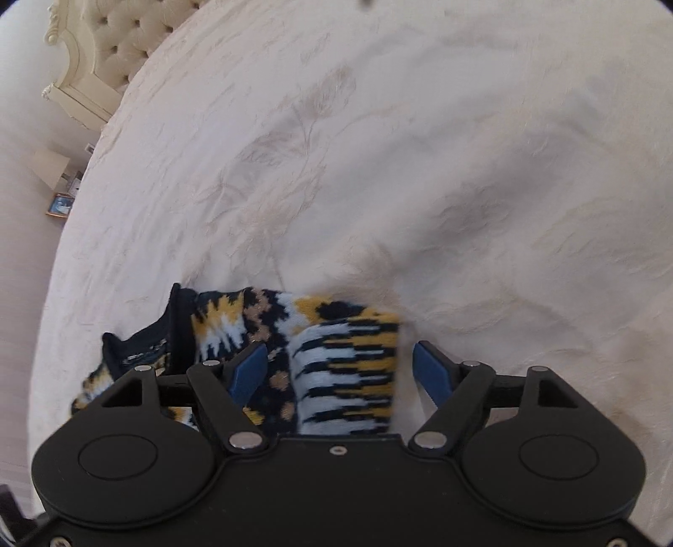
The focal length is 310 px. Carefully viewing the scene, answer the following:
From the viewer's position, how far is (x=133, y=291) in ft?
0.872

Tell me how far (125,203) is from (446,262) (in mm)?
475

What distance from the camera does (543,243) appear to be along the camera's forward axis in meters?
0.096

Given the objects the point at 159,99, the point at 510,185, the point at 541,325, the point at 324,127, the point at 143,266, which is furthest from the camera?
the point at 159,99

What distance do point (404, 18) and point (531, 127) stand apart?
177mm

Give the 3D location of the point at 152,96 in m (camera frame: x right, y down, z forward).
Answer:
(-0.525, -0.517, 0.648)

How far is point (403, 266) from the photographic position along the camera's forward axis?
4.97 inches

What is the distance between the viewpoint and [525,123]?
0.370 feet

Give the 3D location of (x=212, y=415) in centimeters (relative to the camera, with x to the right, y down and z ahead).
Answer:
(-3.0, 3.2, 6.5)

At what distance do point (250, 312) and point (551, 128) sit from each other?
0.179 metres

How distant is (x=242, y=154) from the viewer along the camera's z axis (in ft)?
0.755

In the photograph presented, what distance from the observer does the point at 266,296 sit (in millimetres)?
163

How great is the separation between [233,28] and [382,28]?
521 mm

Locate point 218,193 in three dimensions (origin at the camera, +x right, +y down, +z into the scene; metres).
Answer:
(-0.097, -0.069, 0.228)

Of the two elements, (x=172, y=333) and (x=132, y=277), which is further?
(x=132, y=277)

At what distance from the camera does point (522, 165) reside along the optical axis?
0.109 m

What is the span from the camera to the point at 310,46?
0.831 feet

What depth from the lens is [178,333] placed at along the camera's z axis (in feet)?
0.640

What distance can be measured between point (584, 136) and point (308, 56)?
255 mm

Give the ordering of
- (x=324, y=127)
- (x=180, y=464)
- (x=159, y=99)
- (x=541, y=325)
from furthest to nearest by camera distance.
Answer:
(x=159, y=99)
(x=324, y=127)
(x=541, y=325)
(x=180, y=464)

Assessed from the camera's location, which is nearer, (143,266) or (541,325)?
(541,325)

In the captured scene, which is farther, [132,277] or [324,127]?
[132,277]

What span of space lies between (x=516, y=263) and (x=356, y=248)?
0.230 feet
